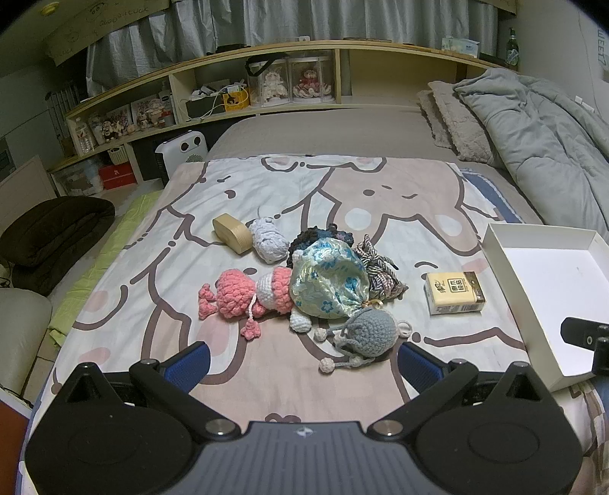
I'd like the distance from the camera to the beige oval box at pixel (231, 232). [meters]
Around 0.380 meters
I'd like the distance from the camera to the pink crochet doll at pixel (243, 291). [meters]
Around 0.301 meters
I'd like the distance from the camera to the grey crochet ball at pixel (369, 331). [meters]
Around 0.258 meters
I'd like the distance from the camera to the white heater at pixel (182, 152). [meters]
Around 1.055 meters
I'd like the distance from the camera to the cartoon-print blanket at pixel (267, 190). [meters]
Around 0.534 meters
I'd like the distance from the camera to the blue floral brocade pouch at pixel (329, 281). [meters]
Around 0.285 meters
